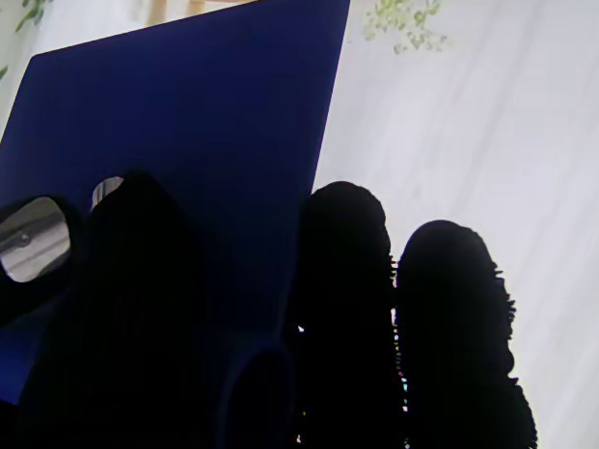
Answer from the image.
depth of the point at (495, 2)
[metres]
About 0.354 m

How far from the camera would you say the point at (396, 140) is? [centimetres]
About 38.0 cm

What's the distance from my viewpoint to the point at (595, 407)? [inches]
About 10.8 in

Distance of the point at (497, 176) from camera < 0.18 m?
No

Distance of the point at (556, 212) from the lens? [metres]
About 0.306 m

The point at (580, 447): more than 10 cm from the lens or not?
Yes

